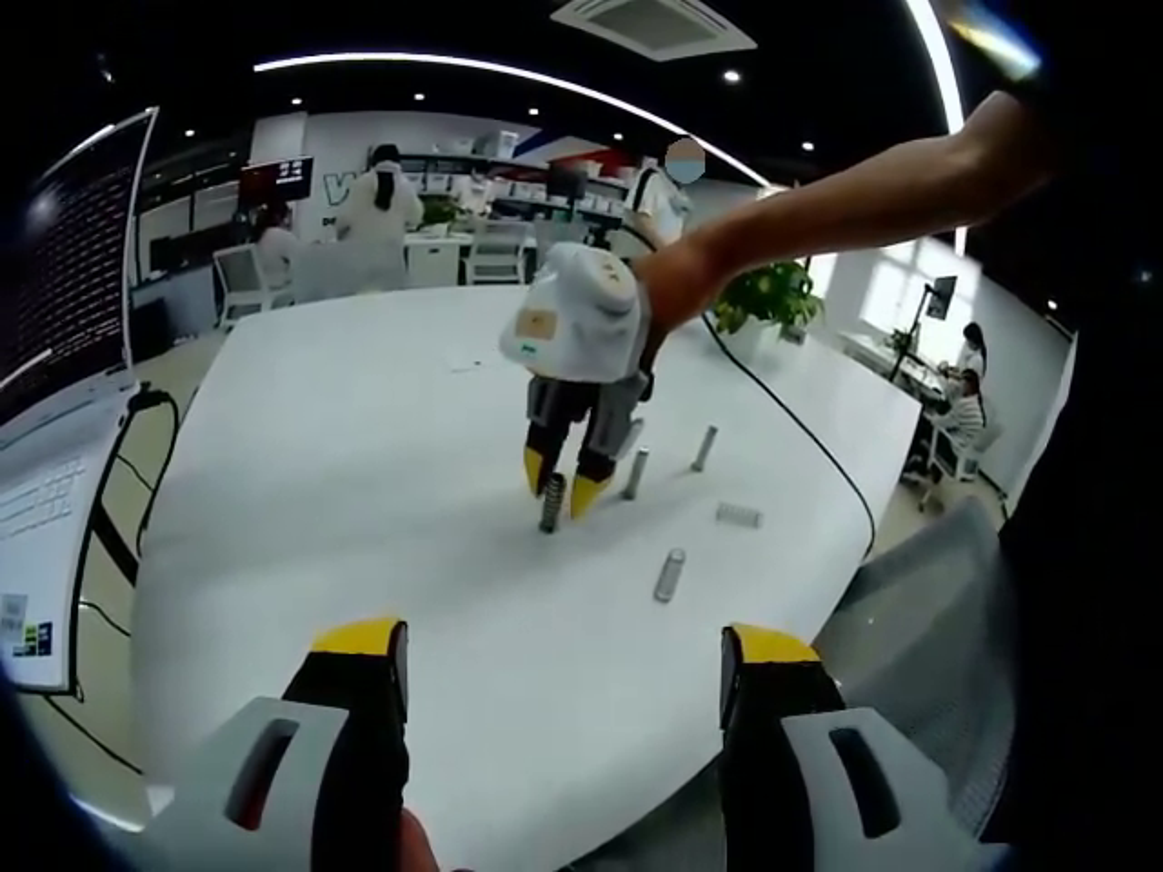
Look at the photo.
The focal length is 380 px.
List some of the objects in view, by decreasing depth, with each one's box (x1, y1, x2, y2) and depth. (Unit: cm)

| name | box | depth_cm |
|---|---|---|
| computer monitor | [547, 164, 589, 203] | 344.9 |
| green potted plant | [420, 196, 462, 236] | 293.7 |
| white office chair | [467, 220, 529, 285] | 280.1 |
| white office chair | [534, 218, 589, 269] | 222.1 |
| green potted plant | [712, 262, 823, 362] | 76.8 |

